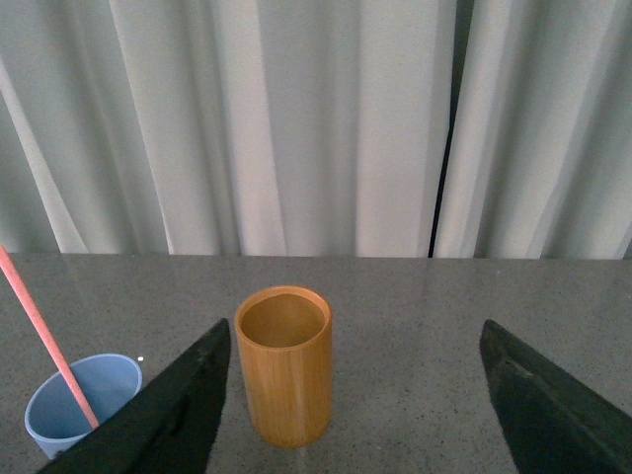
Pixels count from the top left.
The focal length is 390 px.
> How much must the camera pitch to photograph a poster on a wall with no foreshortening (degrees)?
29°
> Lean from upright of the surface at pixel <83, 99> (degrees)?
2°
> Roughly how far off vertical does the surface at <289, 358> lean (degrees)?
1°
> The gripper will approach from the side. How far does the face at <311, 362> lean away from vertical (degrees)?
0°
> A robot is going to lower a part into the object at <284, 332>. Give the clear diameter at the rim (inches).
2.8 inches
